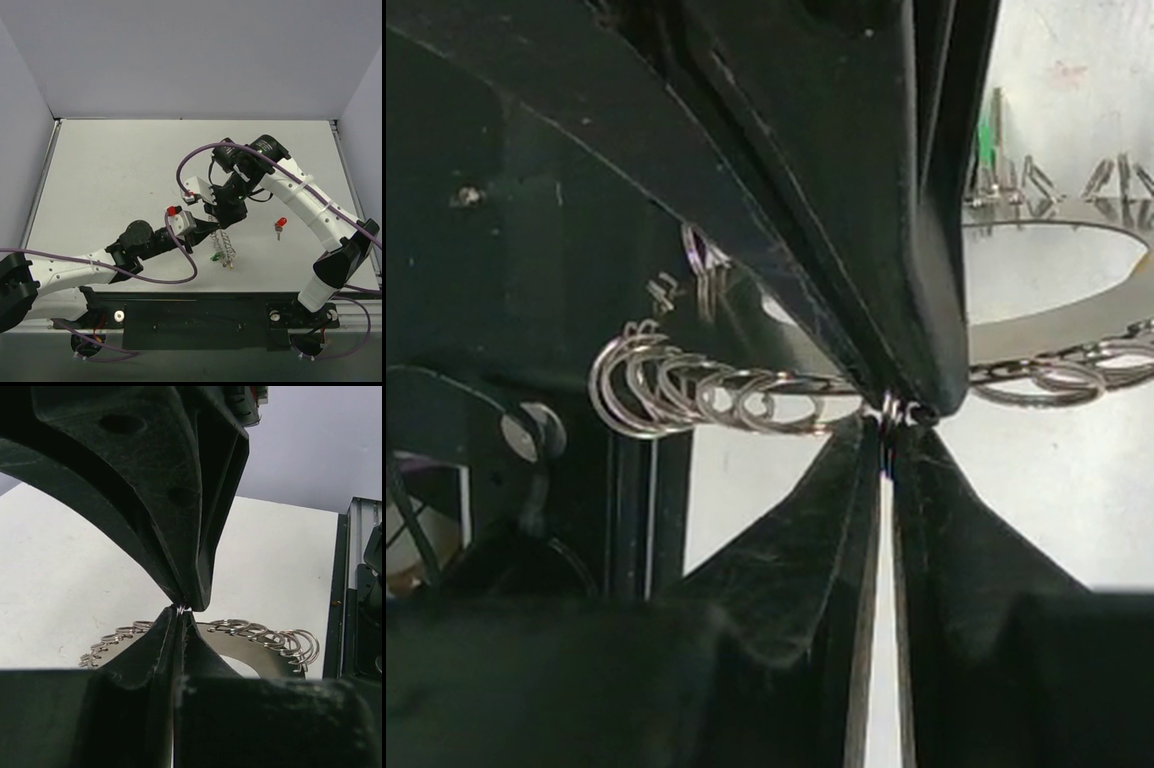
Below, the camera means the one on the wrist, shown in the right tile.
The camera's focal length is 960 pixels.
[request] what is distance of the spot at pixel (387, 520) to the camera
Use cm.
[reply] About 50 centimetres
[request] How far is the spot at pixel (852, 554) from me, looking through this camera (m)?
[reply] About 0.10 metres
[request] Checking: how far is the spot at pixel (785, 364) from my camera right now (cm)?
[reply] About 17 centimetres
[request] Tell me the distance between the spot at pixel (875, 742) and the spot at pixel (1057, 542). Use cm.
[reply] About 15 centimetres
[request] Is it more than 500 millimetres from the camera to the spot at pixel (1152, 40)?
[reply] No
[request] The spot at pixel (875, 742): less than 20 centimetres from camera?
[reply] No
